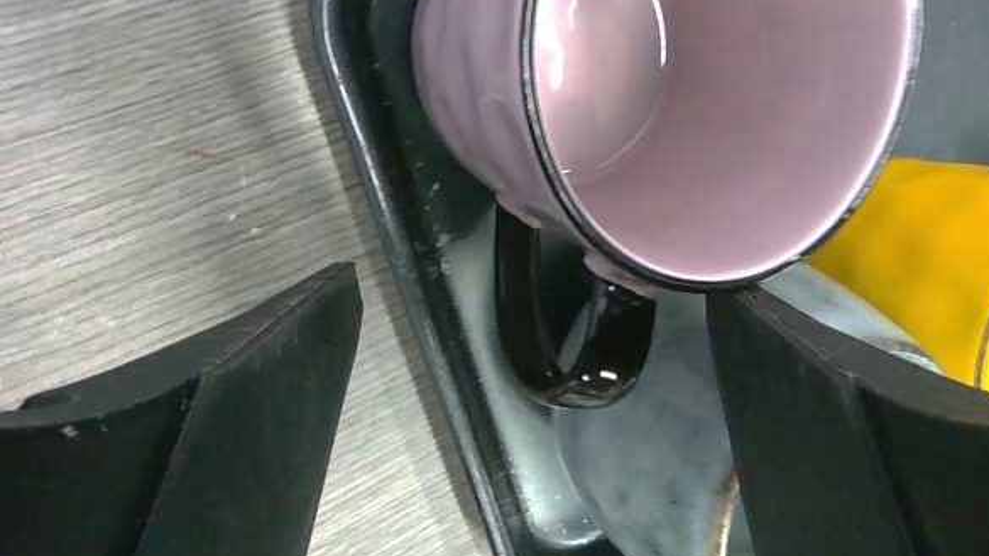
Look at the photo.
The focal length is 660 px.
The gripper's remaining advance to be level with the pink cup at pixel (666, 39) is 0.079 meters.
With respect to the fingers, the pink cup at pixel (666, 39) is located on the right.
